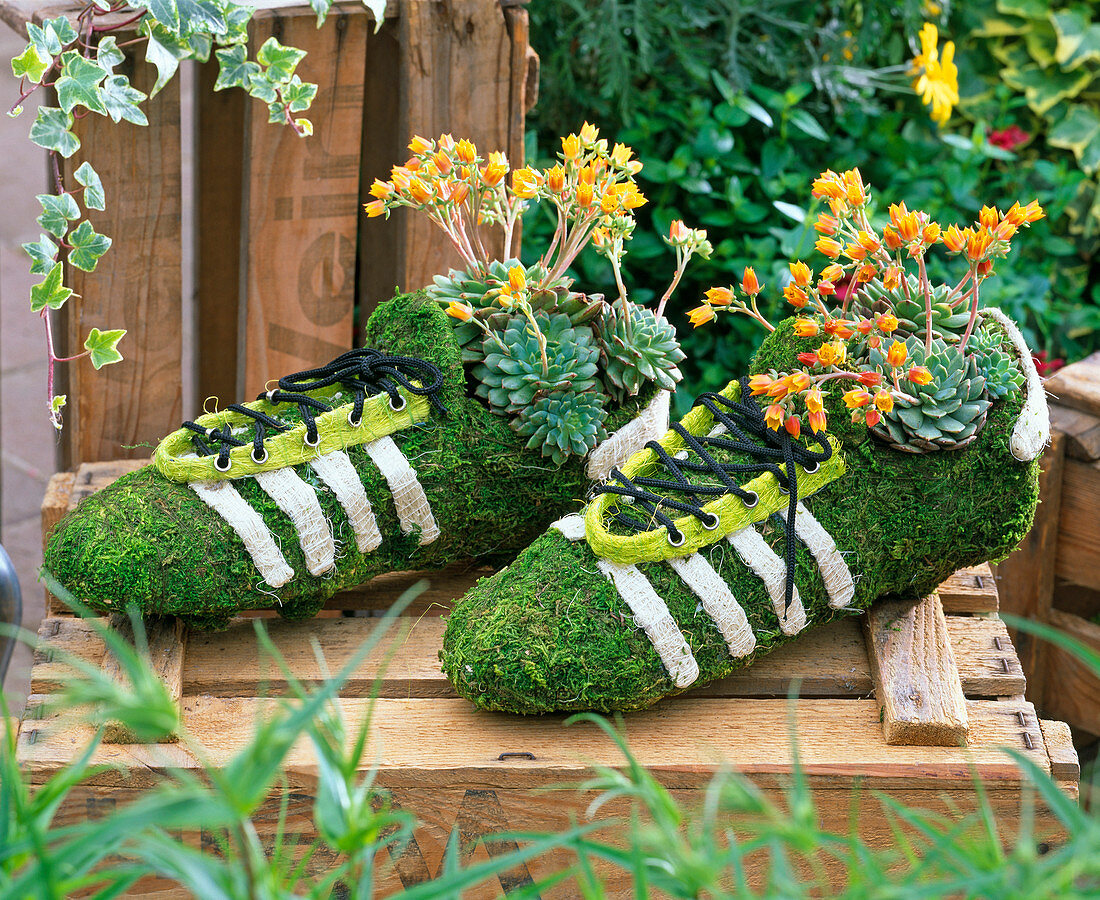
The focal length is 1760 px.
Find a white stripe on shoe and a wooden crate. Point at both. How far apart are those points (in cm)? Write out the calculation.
White stripe on shoe: pixel (653, 621), depth ≈ 82.9 cm
Wooden crate: pixel (519, 764), depth ≈ 82.9 cm
Offset across the image ≈ 9.2 cm
Depth offset = 82.9 − 82.9 = 0.0 cm
Total distance = √(offset across the image² + depth offset²) = √(9.2² + 0.0²) = 9.2 cm
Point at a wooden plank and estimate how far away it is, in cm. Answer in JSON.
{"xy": [581, 749], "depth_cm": 84.1}
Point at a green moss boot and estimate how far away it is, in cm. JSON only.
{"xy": [330, 484], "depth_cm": 87.5}
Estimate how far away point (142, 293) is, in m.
1.063
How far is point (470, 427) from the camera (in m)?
0.919
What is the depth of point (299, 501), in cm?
86.7
